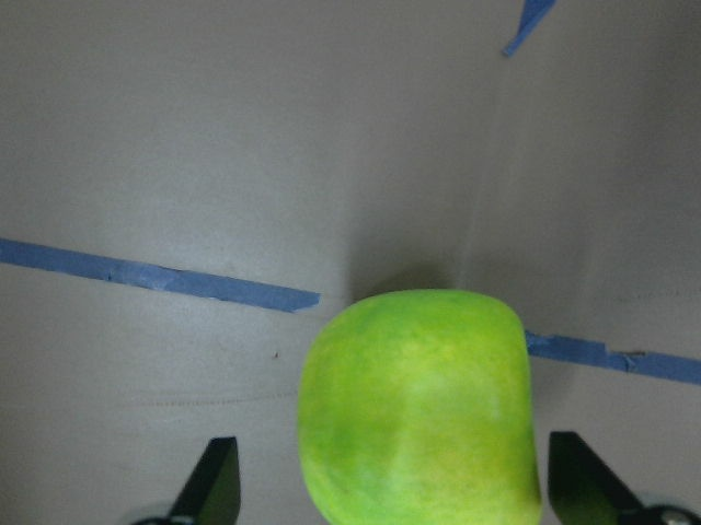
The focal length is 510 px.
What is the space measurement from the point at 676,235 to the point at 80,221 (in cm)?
22.0

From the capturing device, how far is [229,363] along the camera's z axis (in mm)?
206

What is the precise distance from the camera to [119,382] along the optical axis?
0.698 ft

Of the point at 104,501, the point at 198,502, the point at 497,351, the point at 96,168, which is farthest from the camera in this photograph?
the point at 104,501

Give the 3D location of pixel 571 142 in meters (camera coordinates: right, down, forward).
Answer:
(0.075, -0.041, 0.175)

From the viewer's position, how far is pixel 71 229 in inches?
7.78

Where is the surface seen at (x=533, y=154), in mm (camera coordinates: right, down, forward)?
(63, -37, 177)

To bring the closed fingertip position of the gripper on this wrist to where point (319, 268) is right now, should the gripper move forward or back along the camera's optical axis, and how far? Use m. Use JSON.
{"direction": "forward", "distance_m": 0.033}

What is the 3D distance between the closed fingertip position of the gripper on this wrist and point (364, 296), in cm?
5.7

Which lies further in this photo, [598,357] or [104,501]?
[104,501]

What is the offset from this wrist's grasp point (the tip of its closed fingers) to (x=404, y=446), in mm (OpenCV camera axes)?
(2, -10, -29)

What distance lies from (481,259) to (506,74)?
0.06 metres

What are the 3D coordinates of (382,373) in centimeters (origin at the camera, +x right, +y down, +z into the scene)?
(0.8, 3.0, 13.6)

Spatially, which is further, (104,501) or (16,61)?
(104,501)

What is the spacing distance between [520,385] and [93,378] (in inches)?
6.77

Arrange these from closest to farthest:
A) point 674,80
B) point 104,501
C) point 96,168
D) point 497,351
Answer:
point 497,351, point 674,80, point 96,168, point 104,501

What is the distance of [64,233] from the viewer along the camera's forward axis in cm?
19.8

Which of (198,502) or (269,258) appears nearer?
(198,502)

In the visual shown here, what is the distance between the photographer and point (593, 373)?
0.20 m

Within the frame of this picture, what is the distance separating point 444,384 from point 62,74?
0.17 metres

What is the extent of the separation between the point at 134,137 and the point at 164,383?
99 millimetres

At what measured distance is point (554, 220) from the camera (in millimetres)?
182

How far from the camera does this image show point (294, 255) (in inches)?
7.59

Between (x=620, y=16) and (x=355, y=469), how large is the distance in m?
0.16

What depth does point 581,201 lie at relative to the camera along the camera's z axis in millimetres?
179

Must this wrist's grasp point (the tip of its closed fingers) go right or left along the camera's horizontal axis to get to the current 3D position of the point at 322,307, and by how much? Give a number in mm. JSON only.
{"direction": "left", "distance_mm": 23}

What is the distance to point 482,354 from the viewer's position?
5.38 inches
